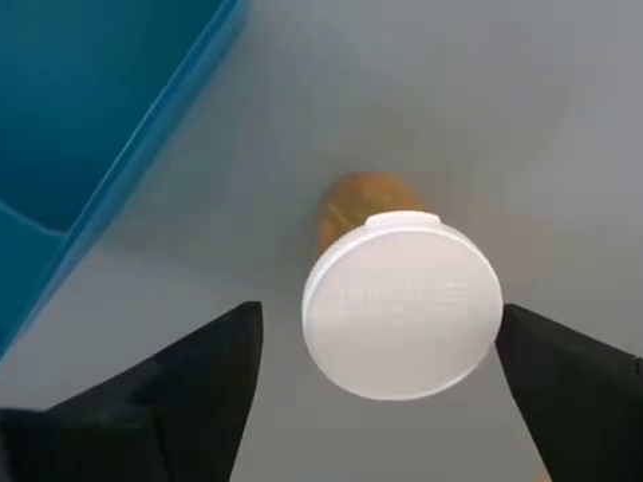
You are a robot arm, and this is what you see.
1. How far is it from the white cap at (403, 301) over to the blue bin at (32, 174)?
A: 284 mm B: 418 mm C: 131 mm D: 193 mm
C
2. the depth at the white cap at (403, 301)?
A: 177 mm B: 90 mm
B
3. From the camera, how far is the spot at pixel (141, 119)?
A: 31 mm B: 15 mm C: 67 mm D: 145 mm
D
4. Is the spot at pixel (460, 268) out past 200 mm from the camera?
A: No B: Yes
A
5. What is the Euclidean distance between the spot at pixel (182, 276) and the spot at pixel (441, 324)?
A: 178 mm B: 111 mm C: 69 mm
B
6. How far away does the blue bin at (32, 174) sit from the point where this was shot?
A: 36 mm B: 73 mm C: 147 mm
C
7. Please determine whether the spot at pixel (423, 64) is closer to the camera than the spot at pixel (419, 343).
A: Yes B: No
B
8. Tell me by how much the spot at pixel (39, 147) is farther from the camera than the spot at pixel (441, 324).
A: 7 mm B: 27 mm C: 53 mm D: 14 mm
C
